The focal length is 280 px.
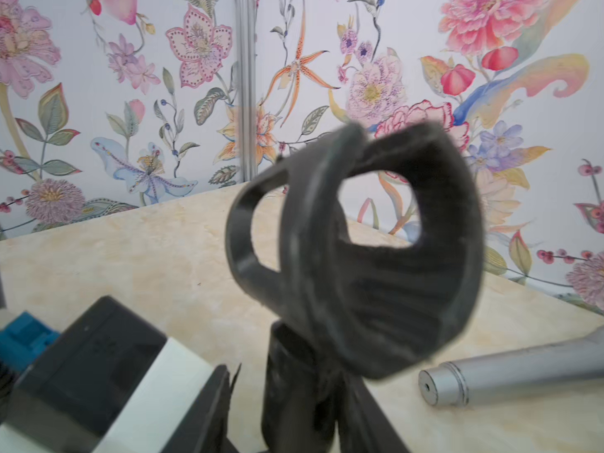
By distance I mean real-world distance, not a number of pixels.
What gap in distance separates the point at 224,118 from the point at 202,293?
0.494 meters

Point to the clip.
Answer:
(359, 261)

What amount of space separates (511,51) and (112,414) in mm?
533

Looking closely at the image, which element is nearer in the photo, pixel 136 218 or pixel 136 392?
pixel 136 392

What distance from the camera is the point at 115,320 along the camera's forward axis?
3.36 inches

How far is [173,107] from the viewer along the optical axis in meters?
0.602

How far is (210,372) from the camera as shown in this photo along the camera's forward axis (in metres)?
0.092

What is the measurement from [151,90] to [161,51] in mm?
76

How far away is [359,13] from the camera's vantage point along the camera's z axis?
504 mm

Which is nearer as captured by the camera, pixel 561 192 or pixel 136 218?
pixel 561 192

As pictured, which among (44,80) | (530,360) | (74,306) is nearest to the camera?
(530,360)

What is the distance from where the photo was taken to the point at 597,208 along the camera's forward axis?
1.258 ft

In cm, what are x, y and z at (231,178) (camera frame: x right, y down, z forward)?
(-20.1, -12.7, 76.9)

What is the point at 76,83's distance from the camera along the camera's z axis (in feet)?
1.538

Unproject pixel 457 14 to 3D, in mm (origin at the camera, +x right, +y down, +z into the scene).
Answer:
(224, -287, 420)

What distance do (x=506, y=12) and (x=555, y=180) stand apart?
0.218 meters

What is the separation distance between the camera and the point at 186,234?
47.4 centimetres

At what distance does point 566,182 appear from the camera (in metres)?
0.395
